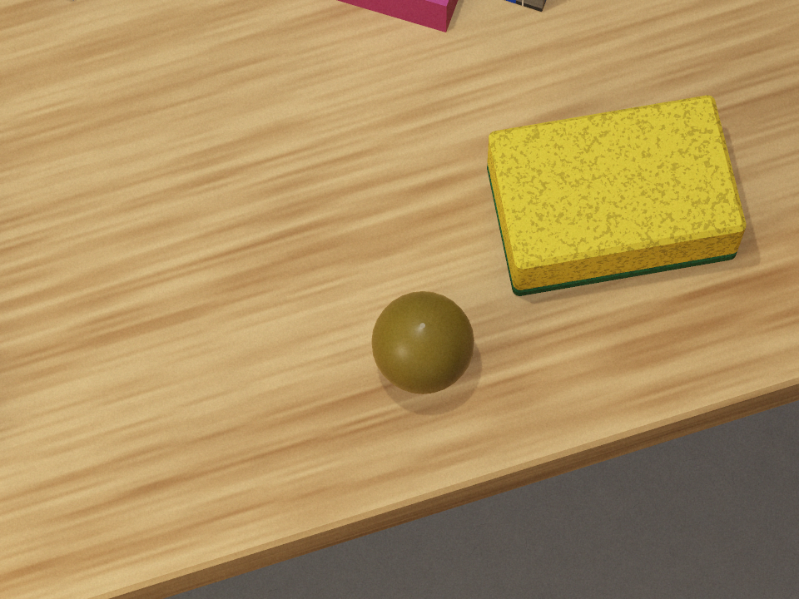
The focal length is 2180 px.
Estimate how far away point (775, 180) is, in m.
0.886
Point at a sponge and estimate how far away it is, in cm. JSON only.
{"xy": [614, 195], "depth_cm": 84.9}
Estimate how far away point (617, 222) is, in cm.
84.5
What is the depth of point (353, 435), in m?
0.852
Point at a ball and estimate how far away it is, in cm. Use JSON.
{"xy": [423, 342], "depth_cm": 82.3}
